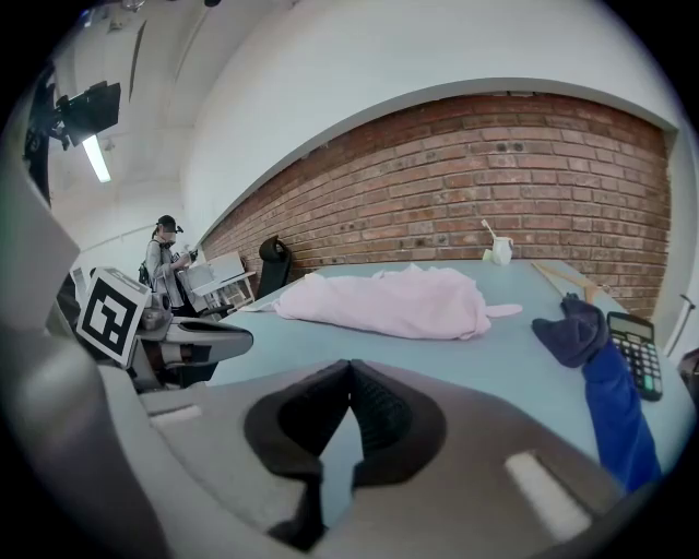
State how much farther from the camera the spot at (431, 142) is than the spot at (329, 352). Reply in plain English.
Roughly 22.0 cm farther from the camera.
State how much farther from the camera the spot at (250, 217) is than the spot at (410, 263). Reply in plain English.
Roughly 61.9 cm farther from the camera.
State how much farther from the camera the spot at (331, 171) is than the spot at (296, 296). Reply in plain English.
Roughly 33.5 cm farther from the camera.
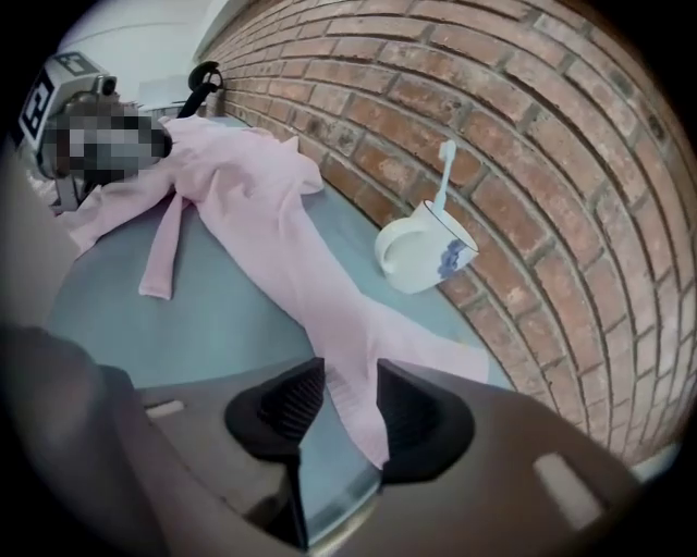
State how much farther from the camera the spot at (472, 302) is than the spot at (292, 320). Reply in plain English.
Roughly 9.2 cm farther from the camera.
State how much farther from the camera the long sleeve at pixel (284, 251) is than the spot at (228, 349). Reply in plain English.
Roughly 5.6 cm farther from the camera.
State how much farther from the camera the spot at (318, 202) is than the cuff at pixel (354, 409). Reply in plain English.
Roughly 14.0 cm farther from the camera.
